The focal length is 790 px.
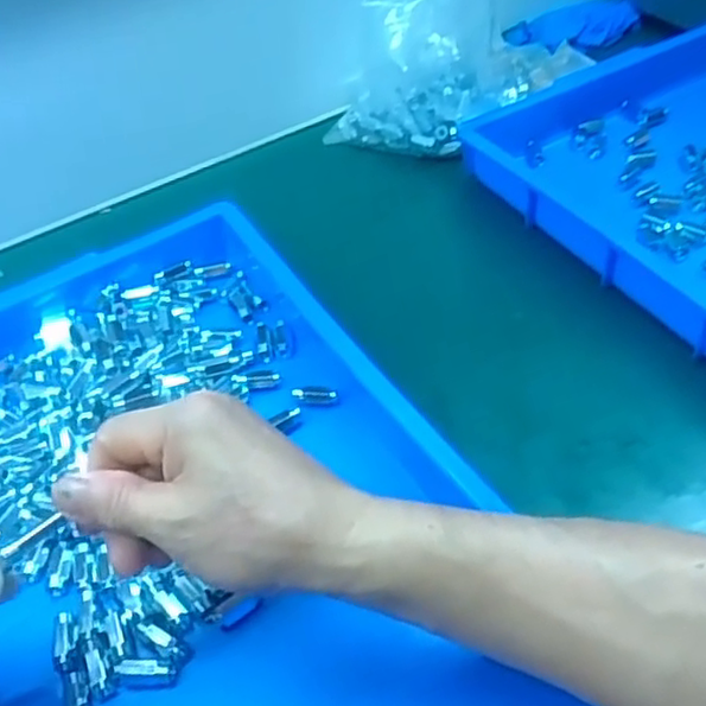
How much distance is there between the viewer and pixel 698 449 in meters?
0.440

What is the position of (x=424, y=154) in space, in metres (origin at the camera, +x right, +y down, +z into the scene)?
(0.059, -0.163, 0.657)

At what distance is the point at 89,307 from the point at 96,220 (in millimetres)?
155

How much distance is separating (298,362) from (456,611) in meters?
0.243

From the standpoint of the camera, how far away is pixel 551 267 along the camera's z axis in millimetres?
553

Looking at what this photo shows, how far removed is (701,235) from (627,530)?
306mm

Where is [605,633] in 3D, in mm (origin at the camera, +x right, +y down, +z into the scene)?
(88, 97, 273)

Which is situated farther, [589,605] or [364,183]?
[364,183]

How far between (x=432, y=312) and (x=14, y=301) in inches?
11.12

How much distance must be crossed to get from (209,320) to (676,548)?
1.120 ft

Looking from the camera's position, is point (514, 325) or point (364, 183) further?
point (364, 183)

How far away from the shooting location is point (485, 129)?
1.959 feet

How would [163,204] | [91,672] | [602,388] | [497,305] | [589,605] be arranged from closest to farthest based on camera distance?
1. [589,605]
2. [91,672]
3. [602,388]
4. [497,305]
5. [163,204]

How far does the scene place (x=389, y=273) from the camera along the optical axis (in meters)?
0.586

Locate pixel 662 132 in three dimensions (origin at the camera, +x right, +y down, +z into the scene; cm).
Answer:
(24.4, -17.3, 63.0)

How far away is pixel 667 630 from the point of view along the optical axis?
0.270m

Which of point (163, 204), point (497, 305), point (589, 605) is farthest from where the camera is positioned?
point (163, 204)

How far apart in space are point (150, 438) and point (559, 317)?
29.5 centimetres

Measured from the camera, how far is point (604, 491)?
0.422m

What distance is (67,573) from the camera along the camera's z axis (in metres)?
0.413

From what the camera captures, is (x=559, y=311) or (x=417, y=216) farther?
(x=417, y=216)

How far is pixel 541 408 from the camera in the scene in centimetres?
46.4

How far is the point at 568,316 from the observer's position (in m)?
0.515
